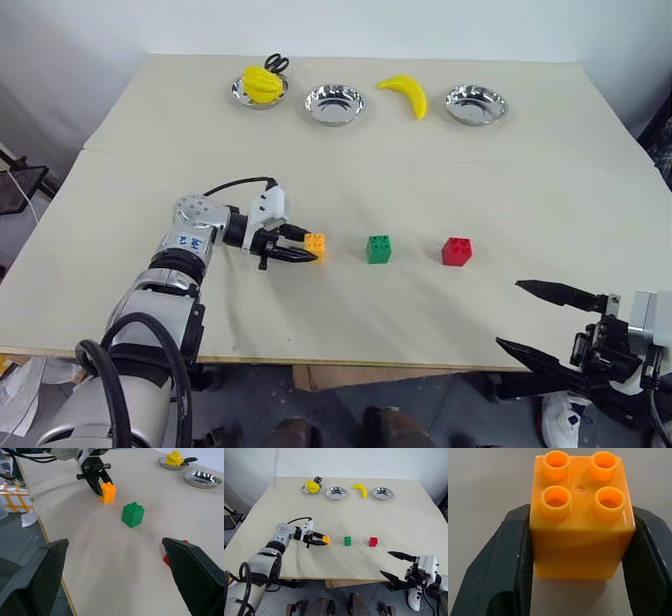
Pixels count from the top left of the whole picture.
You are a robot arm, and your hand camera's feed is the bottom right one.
how wide would u say the orange cube at (581, 515) is
3.1cm
The orange cube at (581, 515): how long?
4.4cm
